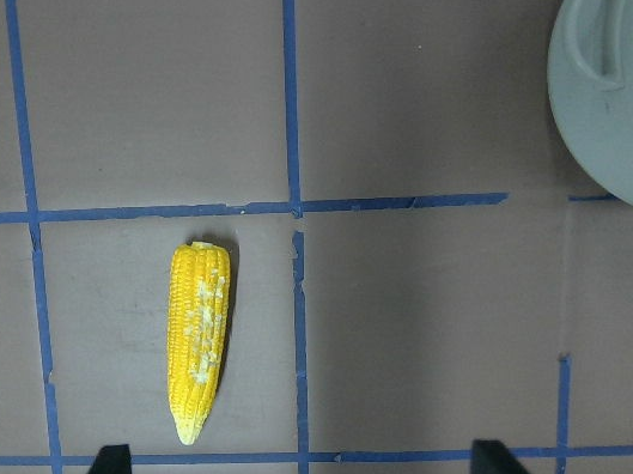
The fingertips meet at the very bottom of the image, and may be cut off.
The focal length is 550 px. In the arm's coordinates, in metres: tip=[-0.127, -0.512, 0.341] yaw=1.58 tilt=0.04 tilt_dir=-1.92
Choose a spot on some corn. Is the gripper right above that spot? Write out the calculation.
Corn: pixel (198, 308)
Where the gripper would land: (285, 283)
Gap right in the image ~ -0.073 m
Gap up in the image ~ -0.013 m
Image right, in the arm's axes = (cos(yaw), sin(yaw)) = (cos(1.58), sin(1.58)) = (-0.009, 1.000)
Image up, in the arm's axes = (-sin(yaw), cos(yaw)) = (-1.000, -0.009)
Move = gap right * image right + gap up * image up = -0.073 * (-0.009, 1.000) + (-0.013) * (-1.000, -0.009) = (0.014, -0.073) m
Goal = tip + move = (-0.127, -0.512) + (0.014, -0.073) = (-0.113, -0.585) m
Distance to move = sqrt(0.014**2 + (-0.073)**2) = 0.074 m
Lined up (within 0.02 m)? 0.074 >= 0.02, so no
